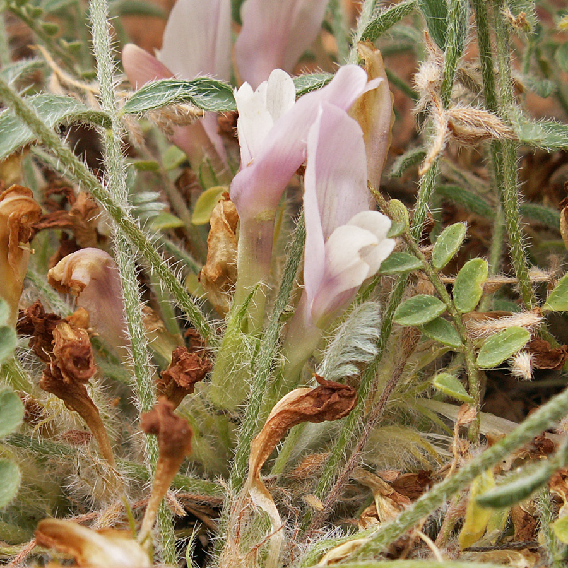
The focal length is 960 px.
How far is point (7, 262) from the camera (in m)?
0.097
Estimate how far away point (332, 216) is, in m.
0.091
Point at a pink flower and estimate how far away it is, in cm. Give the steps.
Position in the image: (339, 216)
Endpoints: (336, 106), (337, 313)
Size in pixels = sqrt((337 - 336)^2 + (313 - 106)^2) = 207 px
Real size: about 1.9 cm
Distance = focal length * real size / size in pixels = 960 * 1.9 / 207 = 8.8 cm
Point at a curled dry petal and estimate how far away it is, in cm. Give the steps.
Position in the image: (374, 113)
Endpoints: (370, 43), (378, 188)
Size in pixels = sqrt((378 - 370)^2 + (188 - 43)^2) = 145 px
Real size: about 1.5 cm
Distance = focal length * real size / size in pixels = 960 * 1.5 / 145 = 9.9 cm
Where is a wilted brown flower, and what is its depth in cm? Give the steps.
Position in the image: (167, 455)
Endpoints: (143, 543), (171, 402)
Size in pixels = sqrt((171 - 143)^2 + (543 - 402)^2) = 144 px
Real size: about 1.1 cm
Distance = focal length * real size / size in pixels = 960 * 1.1 / 144 = 7.3 cm
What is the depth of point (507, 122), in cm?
9.6
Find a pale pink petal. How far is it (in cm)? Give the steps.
Position in the image: (289, 144)
Endpoints: (236, 209), (355, 65)
Size in pixels = sqrt((355 - 236)^2 + (209 - 65)^2) = 187 px
Real size: about 1.7 cm
Distance = focal length * real size / size in pixels = 960 * 1.7 / 187 = 8.7 cm
